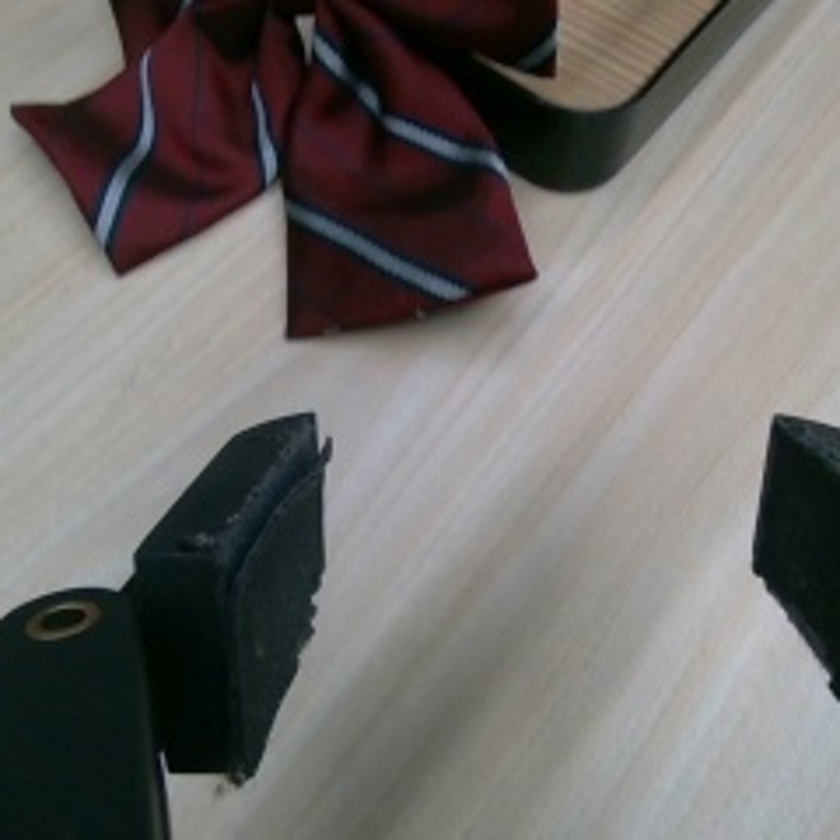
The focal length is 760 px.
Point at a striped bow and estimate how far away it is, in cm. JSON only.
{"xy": [295, 148], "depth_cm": 19.9}
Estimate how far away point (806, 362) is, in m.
0.193
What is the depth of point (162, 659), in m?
0.071
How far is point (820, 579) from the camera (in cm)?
8.8
